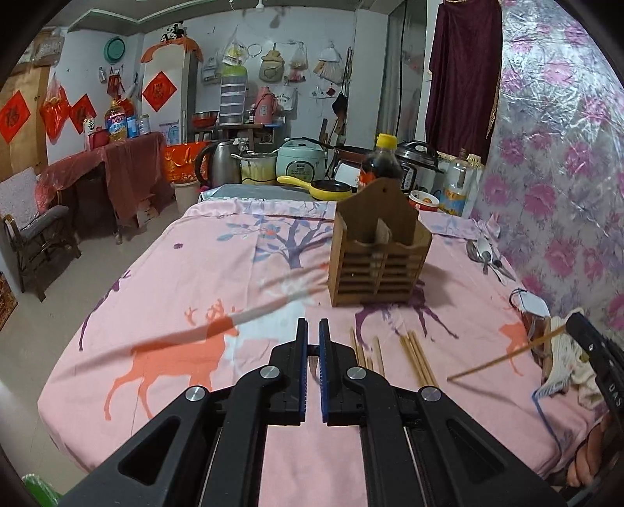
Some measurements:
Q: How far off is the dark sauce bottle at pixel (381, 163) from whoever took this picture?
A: 13.8 inches
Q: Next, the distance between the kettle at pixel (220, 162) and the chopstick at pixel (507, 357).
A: 45.3 inches
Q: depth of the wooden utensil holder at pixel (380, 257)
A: 13.7 inches
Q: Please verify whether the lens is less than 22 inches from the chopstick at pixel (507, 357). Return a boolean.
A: True
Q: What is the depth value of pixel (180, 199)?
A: 72.1 inches
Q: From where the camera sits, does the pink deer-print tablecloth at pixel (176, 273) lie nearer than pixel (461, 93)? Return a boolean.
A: True
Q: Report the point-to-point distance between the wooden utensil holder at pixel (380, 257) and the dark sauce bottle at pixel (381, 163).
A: 6.0 inches
